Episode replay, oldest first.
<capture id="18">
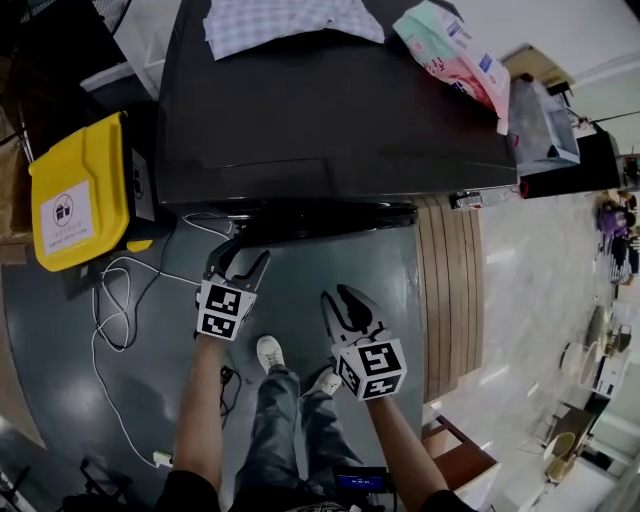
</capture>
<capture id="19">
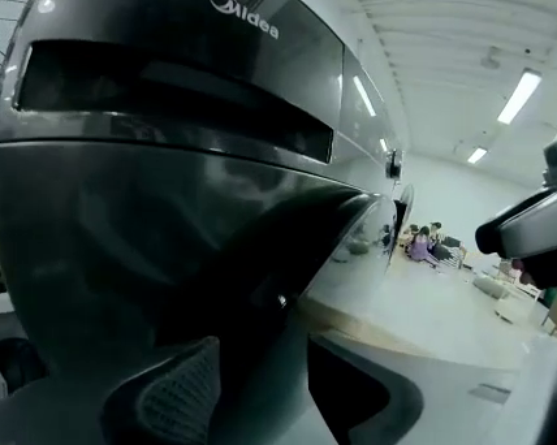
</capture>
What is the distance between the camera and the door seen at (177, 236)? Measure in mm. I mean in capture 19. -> 87 mm.
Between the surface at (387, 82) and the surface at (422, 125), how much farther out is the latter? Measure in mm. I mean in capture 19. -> 1124 mm.
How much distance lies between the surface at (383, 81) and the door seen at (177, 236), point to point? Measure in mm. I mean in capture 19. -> 3453 mm.
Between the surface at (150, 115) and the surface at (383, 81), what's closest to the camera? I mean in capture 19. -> The surface at (150, 115).
